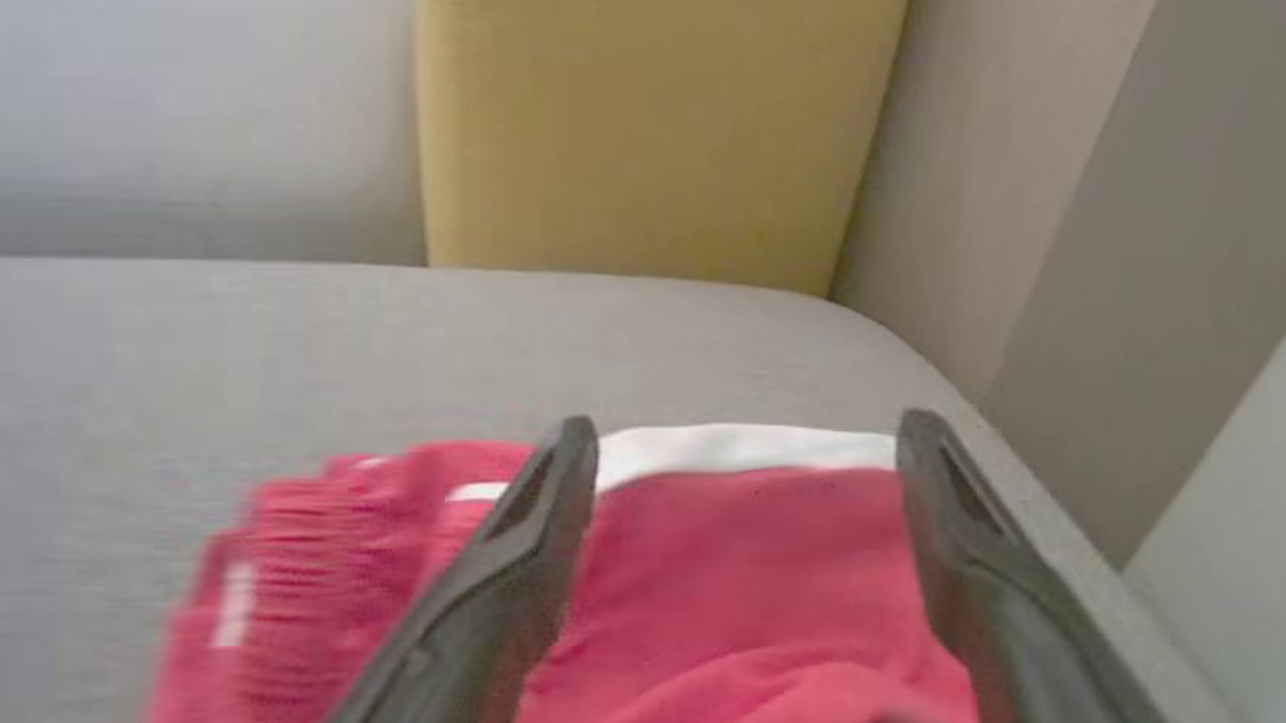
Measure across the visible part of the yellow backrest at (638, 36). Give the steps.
Physical size ≈ 31.4 cm
Edges: (415, 36), (902, 36)
Apparent size = 902 - 415 = 487 px
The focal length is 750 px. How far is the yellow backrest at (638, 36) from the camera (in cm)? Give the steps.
Depth = focal length * physical size / apparent size = 750 * 31.4 / 487 = 48.4 cm
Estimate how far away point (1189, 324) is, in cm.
49.0
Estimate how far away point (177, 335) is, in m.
0.295
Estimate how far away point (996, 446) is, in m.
0.374
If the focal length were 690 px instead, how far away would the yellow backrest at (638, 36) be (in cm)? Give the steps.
Depth = focal length * physical size / apparent size = 690 * 31.4 / 487 = 44.5 cm
